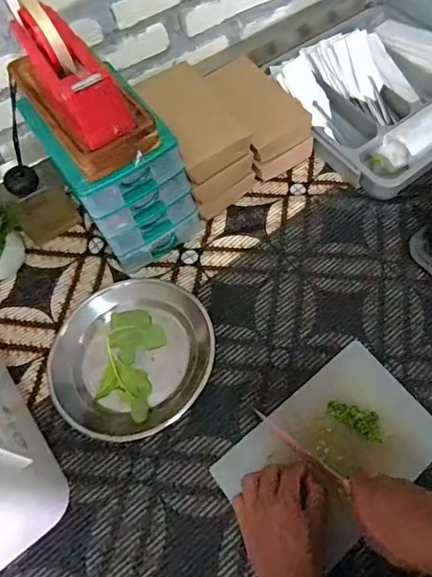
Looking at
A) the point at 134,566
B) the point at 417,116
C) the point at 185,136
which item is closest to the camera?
the point at 134,566

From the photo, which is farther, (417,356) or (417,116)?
(417,116)

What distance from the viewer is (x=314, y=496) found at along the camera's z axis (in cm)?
55.7

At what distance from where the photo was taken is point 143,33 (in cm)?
72.0

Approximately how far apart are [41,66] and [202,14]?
1.070 feet

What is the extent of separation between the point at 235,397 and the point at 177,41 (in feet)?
1.804

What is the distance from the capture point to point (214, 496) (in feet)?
2.000

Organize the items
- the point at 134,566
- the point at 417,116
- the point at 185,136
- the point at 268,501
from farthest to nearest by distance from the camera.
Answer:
the point at 417,116 > the point at 185,136 > the point at 134,566 > the point at 268,501

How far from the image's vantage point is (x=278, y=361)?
2.192ft

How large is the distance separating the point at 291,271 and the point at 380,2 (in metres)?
0.624

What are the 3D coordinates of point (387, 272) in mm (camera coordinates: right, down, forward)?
(253, -24, 694)

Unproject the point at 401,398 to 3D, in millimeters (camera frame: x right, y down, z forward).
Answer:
(237, 137, 613)

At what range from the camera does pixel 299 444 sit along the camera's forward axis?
60.6 centimetres

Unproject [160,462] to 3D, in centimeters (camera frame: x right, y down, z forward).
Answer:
(-6.2, 20.5, 63.7)

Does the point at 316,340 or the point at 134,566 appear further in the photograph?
the point at 316,340

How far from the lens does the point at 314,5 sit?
0.844 meters

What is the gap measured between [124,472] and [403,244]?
48.2cm

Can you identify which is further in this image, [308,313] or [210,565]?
[308,313]

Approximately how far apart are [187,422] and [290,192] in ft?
1.261

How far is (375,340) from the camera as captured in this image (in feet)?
2.157

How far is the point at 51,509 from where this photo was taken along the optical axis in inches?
24.24

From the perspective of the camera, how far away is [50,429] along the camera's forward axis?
0.681 m

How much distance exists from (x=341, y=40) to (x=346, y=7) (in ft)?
0.661
